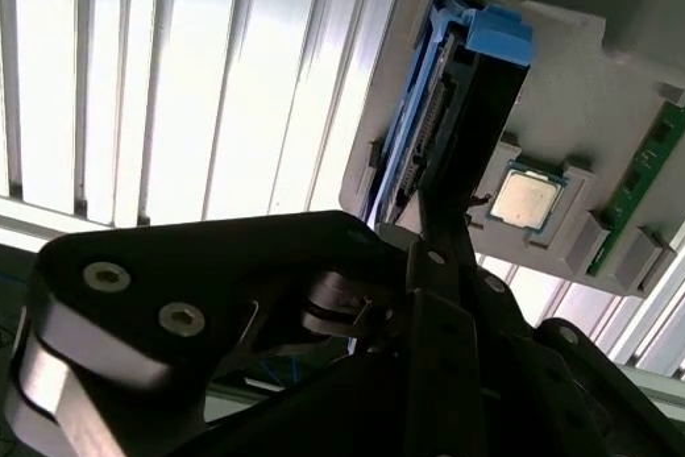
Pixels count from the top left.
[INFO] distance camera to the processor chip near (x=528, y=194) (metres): 0.298
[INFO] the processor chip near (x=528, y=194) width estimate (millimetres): 33
